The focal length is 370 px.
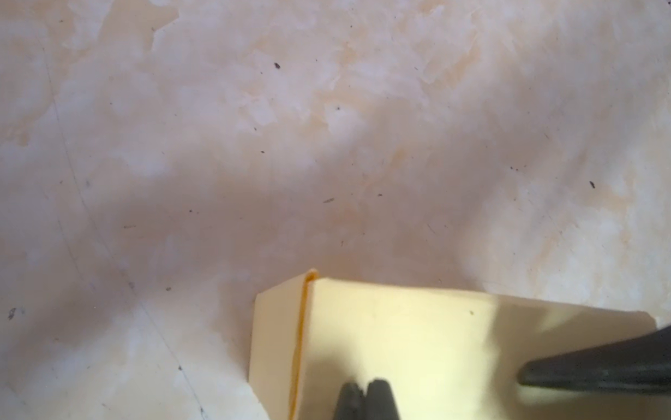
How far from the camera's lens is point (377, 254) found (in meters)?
0.224

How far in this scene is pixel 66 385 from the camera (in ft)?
0.555

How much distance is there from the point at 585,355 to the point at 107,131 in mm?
219

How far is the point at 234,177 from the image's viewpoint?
20.7 centimetres

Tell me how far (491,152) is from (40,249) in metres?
0.271

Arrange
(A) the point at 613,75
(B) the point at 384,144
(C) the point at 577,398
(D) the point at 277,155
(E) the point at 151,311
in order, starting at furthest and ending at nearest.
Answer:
(A) the point at 613,75
(B) the point at 384,144
(D) the point at 277,155
(E) the point at 151,311
(C) the point at 577,398

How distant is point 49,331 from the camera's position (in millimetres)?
171

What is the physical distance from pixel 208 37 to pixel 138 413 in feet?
0.604

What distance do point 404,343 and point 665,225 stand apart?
1.161 ft

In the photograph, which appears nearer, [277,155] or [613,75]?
[277,155]

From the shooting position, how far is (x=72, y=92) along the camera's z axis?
0.628 ft

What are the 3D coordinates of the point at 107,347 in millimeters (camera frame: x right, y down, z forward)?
(-101, 57, 176)

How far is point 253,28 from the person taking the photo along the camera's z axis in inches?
8.99

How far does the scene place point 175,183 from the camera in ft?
0.648

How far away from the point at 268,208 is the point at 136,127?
77 mm

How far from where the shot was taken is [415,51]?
265mm

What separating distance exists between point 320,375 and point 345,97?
0.177 m

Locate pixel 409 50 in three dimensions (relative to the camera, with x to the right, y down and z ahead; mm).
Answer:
(56, -110, 263)

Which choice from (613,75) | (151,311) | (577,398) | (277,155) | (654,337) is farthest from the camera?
(613,75)

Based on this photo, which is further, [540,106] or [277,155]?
[540,106]

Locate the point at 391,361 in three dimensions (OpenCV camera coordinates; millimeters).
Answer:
(17, 40, 107)

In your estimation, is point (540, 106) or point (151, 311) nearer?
point (151, 311)

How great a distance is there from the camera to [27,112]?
184 millimetres
